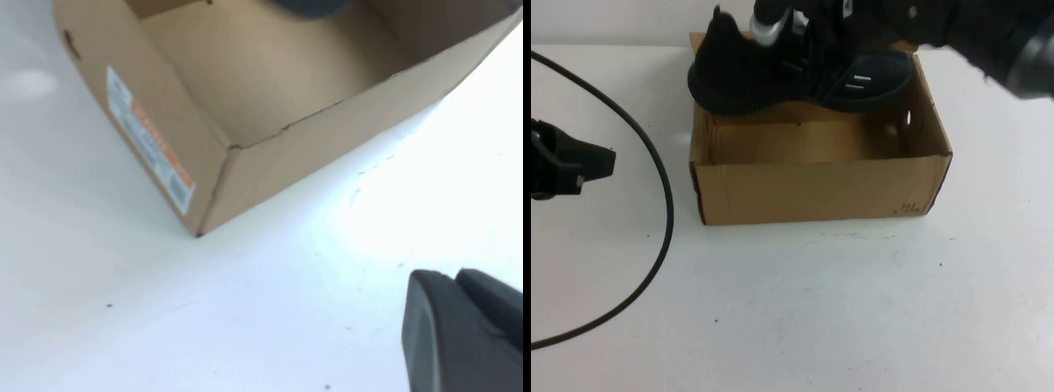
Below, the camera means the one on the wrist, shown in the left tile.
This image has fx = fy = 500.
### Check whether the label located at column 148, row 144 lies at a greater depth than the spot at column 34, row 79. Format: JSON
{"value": false}

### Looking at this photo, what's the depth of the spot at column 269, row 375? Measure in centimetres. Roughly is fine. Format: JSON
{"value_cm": 35}

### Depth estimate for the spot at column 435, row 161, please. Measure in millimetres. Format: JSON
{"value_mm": 482}

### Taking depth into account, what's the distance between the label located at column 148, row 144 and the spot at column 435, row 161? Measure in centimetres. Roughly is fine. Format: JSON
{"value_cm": 28}

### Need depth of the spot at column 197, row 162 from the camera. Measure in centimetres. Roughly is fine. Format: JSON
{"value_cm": 30}

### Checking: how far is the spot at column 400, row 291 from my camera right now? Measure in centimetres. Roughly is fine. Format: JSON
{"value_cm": 41}

